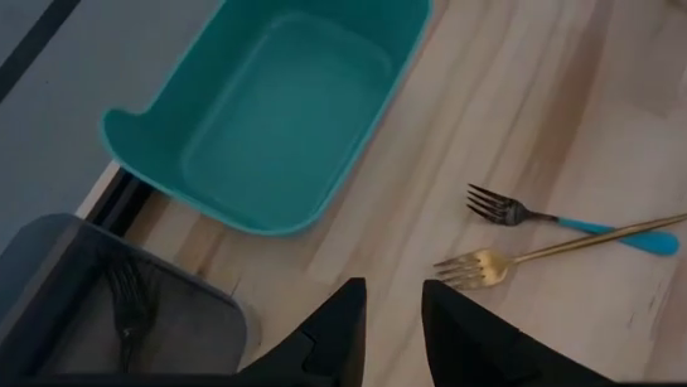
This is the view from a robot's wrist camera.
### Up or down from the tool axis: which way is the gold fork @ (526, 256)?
down

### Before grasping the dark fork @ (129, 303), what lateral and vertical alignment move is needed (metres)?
left 0.175 metres / down 0.089 metres

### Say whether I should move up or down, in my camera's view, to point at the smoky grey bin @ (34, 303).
down

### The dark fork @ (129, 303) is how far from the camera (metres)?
approximately 0.283 metres

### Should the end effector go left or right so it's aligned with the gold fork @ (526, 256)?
right

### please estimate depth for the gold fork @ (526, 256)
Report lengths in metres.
approximately 0.308 metres

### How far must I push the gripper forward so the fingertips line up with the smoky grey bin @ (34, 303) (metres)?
approximately 0.116 metres

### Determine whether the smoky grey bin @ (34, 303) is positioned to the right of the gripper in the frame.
nope

